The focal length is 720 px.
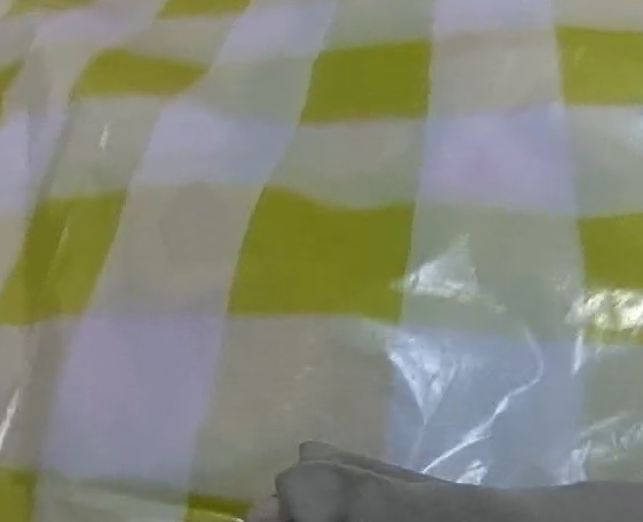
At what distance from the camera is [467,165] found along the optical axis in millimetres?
259

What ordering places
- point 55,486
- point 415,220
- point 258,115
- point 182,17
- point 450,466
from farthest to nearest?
1. point 182,17
2. point 258,115
3. point 415,220
4. point 55,486
5. point 450,466

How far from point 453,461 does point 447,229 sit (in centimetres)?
8.6

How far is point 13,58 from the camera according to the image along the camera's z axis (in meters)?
0.379

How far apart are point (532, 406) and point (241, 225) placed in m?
0.114

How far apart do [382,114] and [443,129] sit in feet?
0.093

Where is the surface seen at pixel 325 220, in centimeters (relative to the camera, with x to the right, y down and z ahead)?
(0.1, -1.4, 24.6)

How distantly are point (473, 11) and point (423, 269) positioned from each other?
165 mm

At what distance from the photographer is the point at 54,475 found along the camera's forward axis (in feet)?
0.684

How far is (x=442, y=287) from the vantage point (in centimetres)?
22.0

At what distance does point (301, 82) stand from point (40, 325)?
158mm

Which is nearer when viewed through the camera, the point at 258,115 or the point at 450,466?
the point at 450,466

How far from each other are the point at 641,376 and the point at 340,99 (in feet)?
0.580

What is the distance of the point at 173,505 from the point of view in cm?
19.1

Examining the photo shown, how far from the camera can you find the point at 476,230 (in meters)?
0.236

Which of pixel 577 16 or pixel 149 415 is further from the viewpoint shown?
pixel 577 16

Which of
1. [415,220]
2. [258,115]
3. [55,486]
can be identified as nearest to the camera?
[55,486]

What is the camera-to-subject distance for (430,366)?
200mm

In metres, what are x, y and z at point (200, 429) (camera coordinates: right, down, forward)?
(-0.035, 0.048, 0.204)

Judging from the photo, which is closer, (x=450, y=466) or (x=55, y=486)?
(x=450, y=466)

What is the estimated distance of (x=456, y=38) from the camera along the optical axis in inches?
12.46

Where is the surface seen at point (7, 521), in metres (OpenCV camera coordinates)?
(-0.100, 0.080, 0.204)

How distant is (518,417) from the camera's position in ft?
0.608
